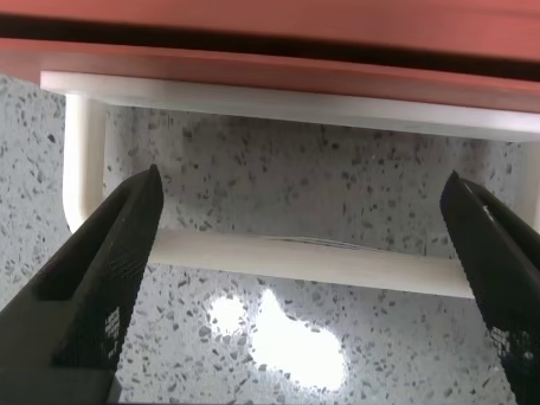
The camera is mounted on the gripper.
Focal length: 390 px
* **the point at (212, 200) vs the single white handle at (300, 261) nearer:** single white handle at (300, 261)
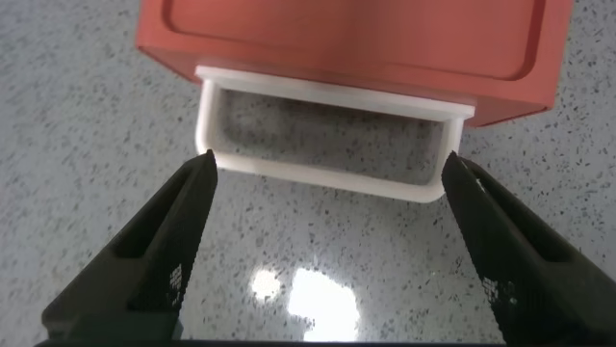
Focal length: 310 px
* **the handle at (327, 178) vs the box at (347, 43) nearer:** box
